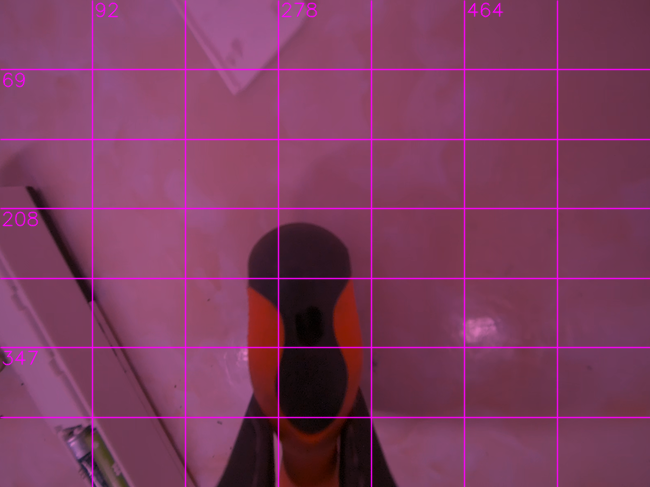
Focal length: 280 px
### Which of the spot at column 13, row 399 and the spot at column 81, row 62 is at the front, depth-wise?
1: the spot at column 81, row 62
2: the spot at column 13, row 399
1

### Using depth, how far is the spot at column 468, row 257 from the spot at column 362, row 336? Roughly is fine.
4 cm

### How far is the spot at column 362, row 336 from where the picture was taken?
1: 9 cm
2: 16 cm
1

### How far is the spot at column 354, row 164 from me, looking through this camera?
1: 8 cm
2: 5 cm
1

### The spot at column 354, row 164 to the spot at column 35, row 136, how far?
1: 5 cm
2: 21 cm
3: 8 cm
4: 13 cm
4

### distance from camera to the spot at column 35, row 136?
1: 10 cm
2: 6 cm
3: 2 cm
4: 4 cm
1

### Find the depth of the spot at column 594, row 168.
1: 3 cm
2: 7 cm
2

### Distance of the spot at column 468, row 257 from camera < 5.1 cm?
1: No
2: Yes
1

